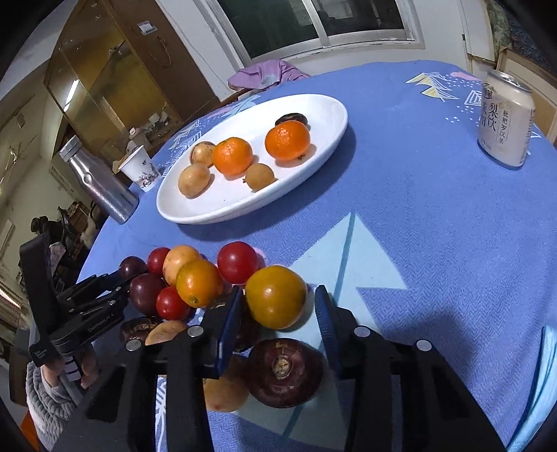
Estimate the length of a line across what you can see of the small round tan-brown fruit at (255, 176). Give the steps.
Real span ~ 2.6 cm
Edges: (245, 182), (271, 169)
Span in the image = sqrt((271 - 245)**2 + (182 - 169)**2) = 29 px
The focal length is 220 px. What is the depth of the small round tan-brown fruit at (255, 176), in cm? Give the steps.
Distance from the camera = focal length * real span / span in the image = 220 * 2.6 / 29 = 19.7 cm
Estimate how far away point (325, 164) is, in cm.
20.7
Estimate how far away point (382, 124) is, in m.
0.214
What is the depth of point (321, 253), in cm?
15.2
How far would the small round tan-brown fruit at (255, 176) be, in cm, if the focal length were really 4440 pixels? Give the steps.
Distance from the camera = focal length * real span / span in the image = 4440 * 2.6 / 29 = 398.1 cm
